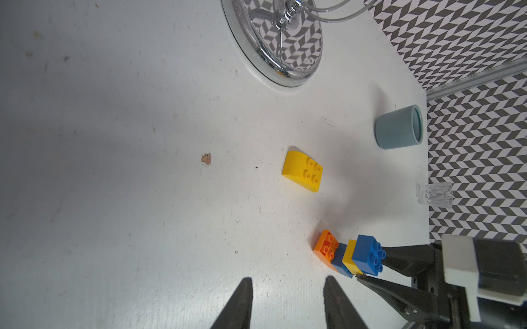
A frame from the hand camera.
- From the camera's view, to catch the grey-blue cup before it topples sideways into the loose yellow brick at (302, 172), put the support on its left or right side?
- left
- Would the grey-blue cup have to move leftward in the picture to reach its centre?
- yes
- If the gripper always grabs whichever remaining object is closest to the camera, would it grab the grey-blue cup earlier than the loose yellow brick at (302, 172)?
- no
